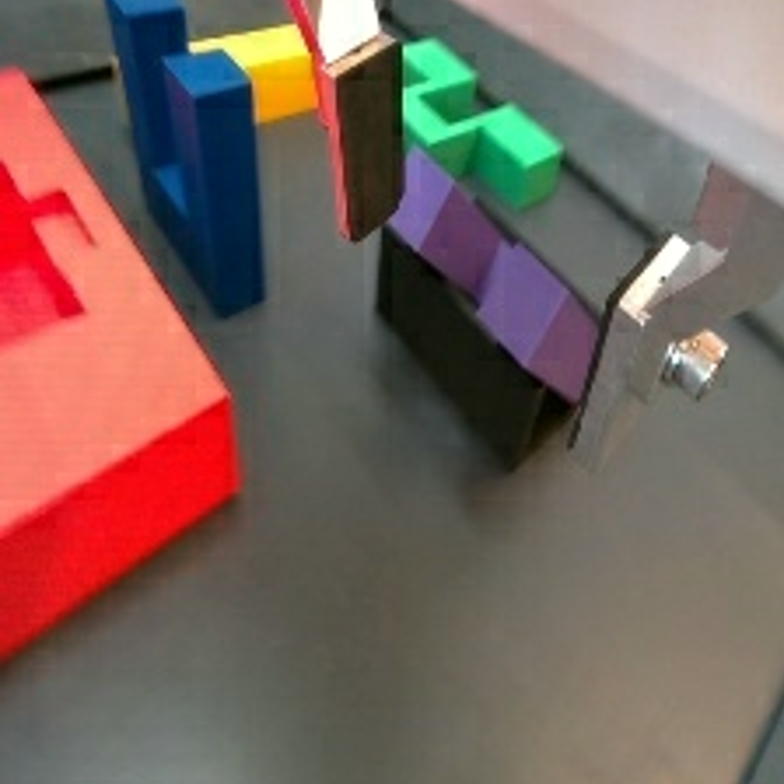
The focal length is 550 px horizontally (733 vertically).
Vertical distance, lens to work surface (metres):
0.223
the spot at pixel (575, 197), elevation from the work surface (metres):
0.000
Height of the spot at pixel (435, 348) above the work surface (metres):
0.017
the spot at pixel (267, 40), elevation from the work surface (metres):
0.038
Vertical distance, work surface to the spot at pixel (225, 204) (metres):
0.055
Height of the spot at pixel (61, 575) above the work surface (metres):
0.022
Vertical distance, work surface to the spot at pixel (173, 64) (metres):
0.099
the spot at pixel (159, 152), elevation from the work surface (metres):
0.043
